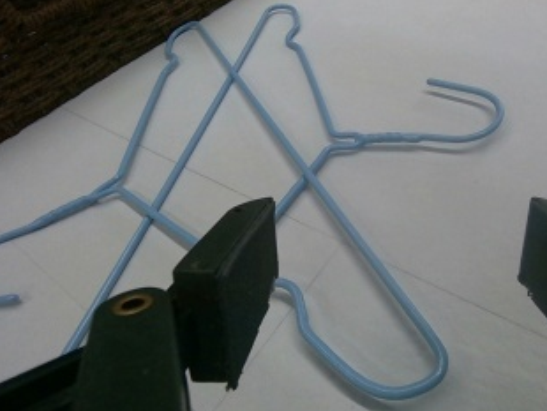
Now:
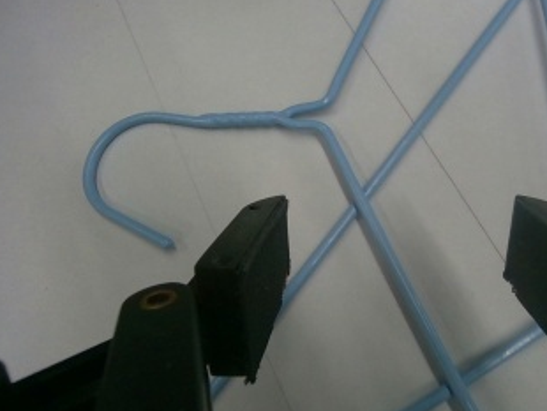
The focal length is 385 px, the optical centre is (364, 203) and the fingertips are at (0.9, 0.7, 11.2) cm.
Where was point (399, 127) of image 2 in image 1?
[169, 169]
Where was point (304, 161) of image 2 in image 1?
[111, 213]
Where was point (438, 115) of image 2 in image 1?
[193, 154]
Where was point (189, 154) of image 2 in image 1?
[26, 247]
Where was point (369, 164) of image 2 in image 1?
[153, 194]
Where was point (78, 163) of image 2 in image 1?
out of view
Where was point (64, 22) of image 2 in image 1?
out of view
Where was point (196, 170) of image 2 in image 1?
[34, 253]
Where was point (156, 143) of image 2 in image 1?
[2, 253]
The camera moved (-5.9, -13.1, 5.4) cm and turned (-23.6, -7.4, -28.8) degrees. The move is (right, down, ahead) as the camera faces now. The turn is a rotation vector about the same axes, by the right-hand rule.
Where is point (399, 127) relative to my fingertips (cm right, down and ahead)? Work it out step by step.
Match in image 1: (169, 169)
Lens distortion: small
Without the rotation = (169, 169) rotated by (23.6, 7.4, 28.8) degrees = (285, -89)
Disparity in y = -89 - 127 = -216 px
Pixels from centre = -89 - 203 = -292 px
Depth = (focal length * move down - pixels from centre * move ahead) / disparity = (385 * (-13.1) - (-292) * 5.4) / (-216) = (-5043.5 - (-1576.8)) / (-216) = -3466.7 / (-216) = 16.0 cm
Right of the camera = (x - centre x) * depth / focal length = (399 - 364) * 16.0 / 385 = 1.5 cm
Down from the camera = (y - centre y) * depth / focal length = (127 - 203) * 16.0 / 385 = -3.2 cm
Offset = (right, down, depth) - fingertips = (1.5, -3.2, 16.0) - (0.9, 0.7, 11.2) = (0.6, -3.9, 4.8) cm
Would closing now pinch that exact spot? no
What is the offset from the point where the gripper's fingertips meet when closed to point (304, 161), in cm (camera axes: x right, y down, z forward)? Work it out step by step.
Match in image 1: (111, 213)
Lens distortion: small
Without the rotation = (111, 213) rotated by (23.6, 7.4, 28.8) degrees = (214, -67)
Disparity in y = -67 - 161 = -228 px
Pixels from centre = -67 - 203 = -270 px
Depth = (focal length * move down - pixels from centre * move ahead) / disparity = (385 * (-13.1) - (-270) * 5.4) / (-228) = (-5043.5 - (-1458)) / (-228) = -3585.5 / (-228) = 15.7 cm
Right of the camera = (x - centre x) * depth / focal length = (304 - 364) * 15.7 / 385 = -2.4 cm
Down from the camera = (y - centre y) * depth / focal length = (161 - 203) * 15.7 / 385 = -1.7 cm
Offset = (right, down, depth) - fingertips = (-2.4, -1.7, 15.7) - (0.9, 0.7, 11.2) = (-3.3, -2.4, 4.5) cm
Would closing now pinch that exact spot? no
